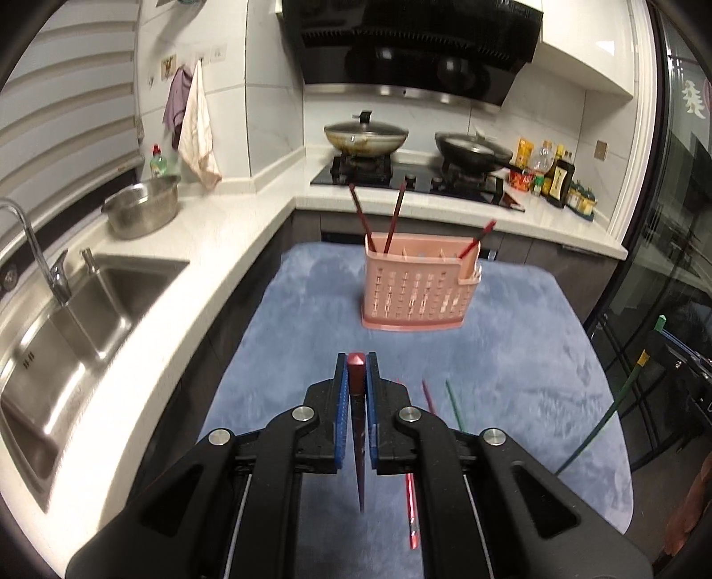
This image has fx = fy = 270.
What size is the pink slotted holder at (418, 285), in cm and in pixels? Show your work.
Actual span ≈ 16.3 cm
Edges: (419, 330), (424, 235)
Span in pixels = sqrt((424 - 419)^2 + (330 - 235)^2) = 95 px
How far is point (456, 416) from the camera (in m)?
0.34
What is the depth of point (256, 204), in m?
0.73
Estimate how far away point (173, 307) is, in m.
0.39
